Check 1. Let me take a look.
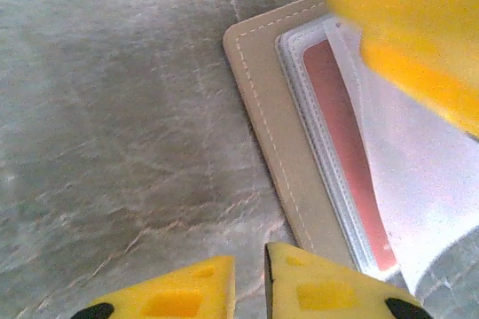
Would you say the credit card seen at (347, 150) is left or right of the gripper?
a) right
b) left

a) right

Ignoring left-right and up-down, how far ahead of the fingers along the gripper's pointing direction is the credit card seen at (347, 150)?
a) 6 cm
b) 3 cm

b) 3 cm

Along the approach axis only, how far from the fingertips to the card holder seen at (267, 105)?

4 cm.

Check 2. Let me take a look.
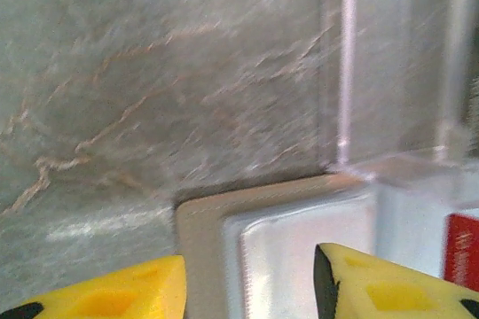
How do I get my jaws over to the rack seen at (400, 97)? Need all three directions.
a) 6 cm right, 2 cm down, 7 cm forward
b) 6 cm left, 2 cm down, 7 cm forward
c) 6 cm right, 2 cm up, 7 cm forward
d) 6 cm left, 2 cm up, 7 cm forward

c) 6 cm right, 2 cm up, 7 cm forward

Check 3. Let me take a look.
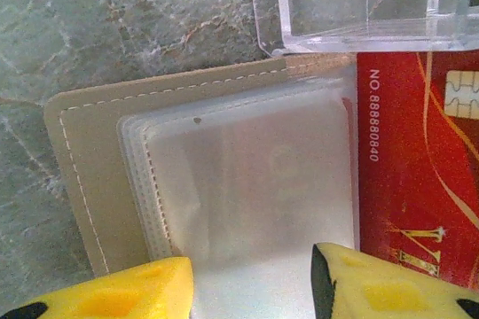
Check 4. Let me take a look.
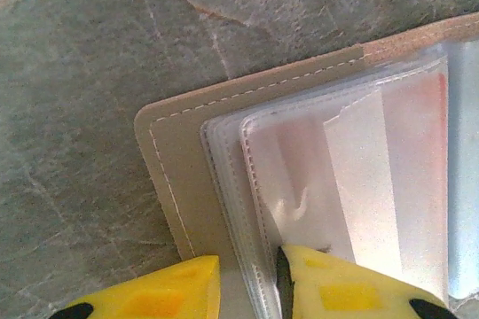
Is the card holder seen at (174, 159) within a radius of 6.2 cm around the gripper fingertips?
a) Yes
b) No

a) Yes

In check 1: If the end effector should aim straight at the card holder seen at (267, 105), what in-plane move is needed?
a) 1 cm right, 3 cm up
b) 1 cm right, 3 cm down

a) 1 cm right, 3 cm up

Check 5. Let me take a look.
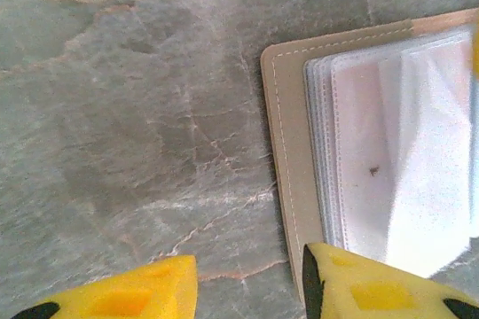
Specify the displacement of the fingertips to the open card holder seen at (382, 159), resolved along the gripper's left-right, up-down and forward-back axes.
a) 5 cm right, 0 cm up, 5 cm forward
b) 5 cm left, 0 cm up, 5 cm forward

a) 5 cm right, 0 cm up, 5 cm forward

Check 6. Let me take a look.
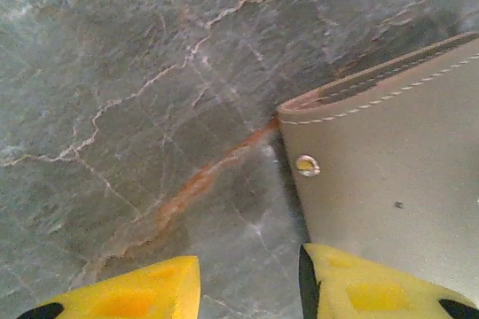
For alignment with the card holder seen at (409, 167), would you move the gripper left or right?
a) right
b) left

a) right

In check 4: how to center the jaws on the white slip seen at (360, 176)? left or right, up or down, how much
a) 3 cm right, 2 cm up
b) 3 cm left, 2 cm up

a) 3 cm right, 2 cm up

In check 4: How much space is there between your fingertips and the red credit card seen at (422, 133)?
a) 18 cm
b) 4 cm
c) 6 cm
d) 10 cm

c) 6 cm

